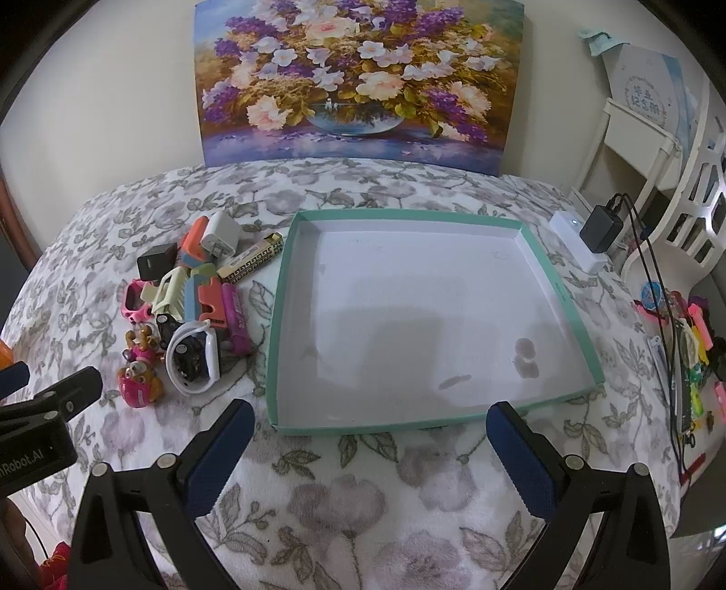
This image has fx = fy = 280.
what is distance of the shallow teal-rimmed tray at pixel column 536, row 254 to the camera
(Unit: cm) Answer in JSON. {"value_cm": 29.9}
Depth reading at the spot at pixel column 381, row 231? (Unit: cm) Answer in JSON. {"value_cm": 32.1}
Depth to the spot at pixel column 344, row 395, please. (Unit: cm) Answer in JSON. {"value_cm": 21.1}
ok so the flower painting at pixel column 359, row 82 and the spot at pixel column 539, row 348, which one is further away from the camera in this shot
Answer in JSON. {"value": "flower painting at pixel column 359, row 82"}
Can you tell if the spot at pixel column 556, row 156 is closer to the camera than the spot at pixel column 168, row 285? Answer in JSON. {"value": false}
Depth estimate for the spot at pixel column 306, row 359, please. (Unit: cm) Answer in JSON. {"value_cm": 22.6}
the spot at pixel column 148, row 442 further than 40 cm from cam
Answer in JSON. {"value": false}
